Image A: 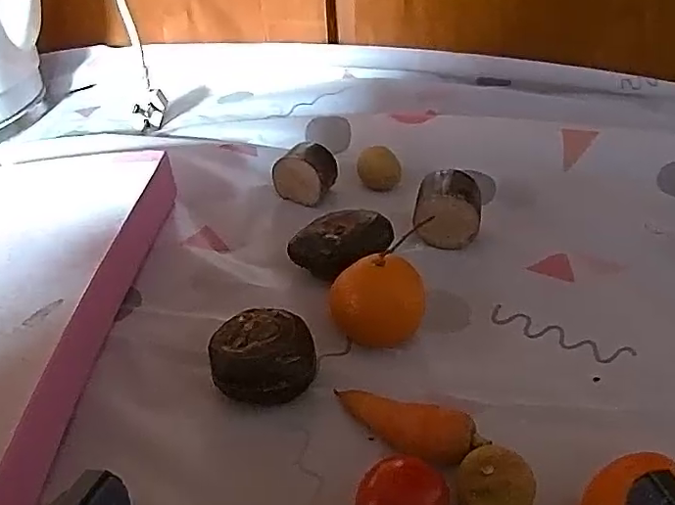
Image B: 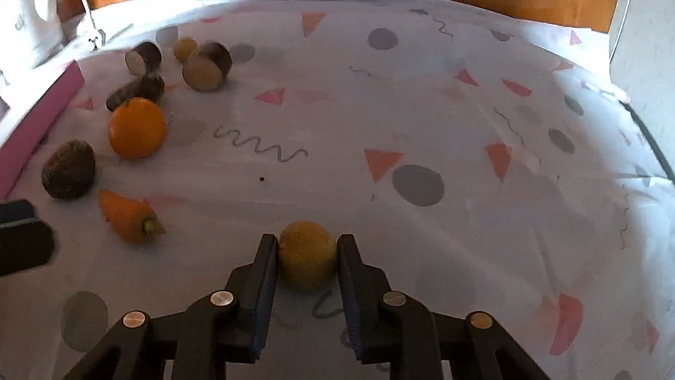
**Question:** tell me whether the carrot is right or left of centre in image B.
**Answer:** left

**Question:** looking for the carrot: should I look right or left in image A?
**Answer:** right

